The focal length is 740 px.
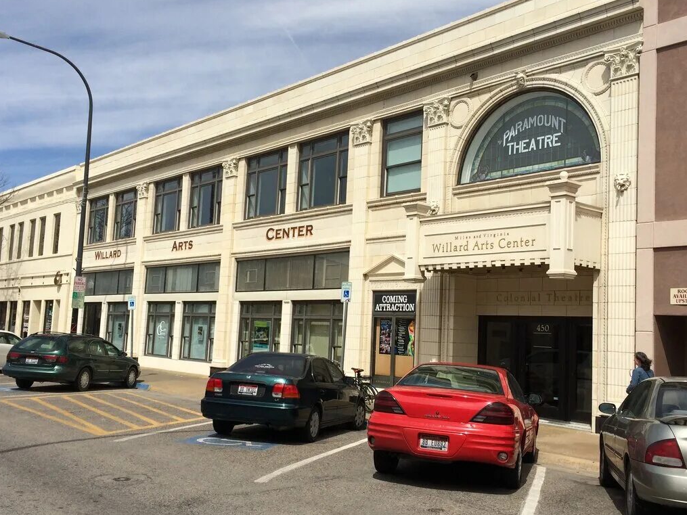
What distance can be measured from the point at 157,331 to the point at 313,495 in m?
22.9

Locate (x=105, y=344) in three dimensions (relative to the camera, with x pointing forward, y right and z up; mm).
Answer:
(20655, -6636, -2421)

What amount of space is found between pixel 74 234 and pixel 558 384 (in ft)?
90.1

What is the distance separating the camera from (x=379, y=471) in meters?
9.41

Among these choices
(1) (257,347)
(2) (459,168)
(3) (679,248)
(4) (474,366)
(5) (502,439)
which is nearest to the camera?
(5) (502,439)

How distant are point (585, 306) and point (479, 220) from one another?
294 centimetres

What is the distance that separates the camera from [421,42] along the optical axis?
19.8 metres

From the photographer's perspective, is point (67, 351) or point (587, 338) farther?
point (67, 351)

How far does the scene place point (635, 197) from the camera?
47.2 ft

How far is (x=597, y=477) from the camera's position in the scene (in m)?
10.3

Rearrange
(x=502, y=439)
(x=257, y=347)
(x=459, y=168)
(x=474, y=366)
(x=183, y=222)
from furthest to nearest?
(x=183, y=222) > (x=257, y=347) > (x=459, y=168) > (x=474, y=366) > (x=502, y=439)

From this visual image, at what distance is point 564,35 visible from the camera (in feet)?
52.8

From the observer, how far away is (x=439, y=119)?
1874cm

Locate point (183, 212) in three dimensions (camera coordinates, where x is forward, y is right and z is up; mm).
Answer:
(28972, -6260, 1751)

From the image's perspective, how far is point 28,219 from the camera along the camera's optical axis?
4185cm

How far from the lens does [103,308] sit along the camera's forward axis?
3320 cm

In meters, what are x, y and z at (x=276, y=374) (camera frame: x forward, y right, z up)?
(11.69, -1.06, -1.86)

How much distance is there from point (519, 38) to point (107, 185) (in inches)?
913

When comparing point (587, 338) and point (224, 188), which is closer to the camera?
point (587, 338)

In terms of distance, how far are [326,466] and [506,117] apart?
1064 centimetres

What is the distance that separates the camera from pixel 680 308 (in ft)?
44.2

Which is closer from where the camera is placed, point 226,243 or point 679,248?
point 679,248

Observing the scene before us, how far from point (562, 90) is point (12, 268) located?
35980 millimetres
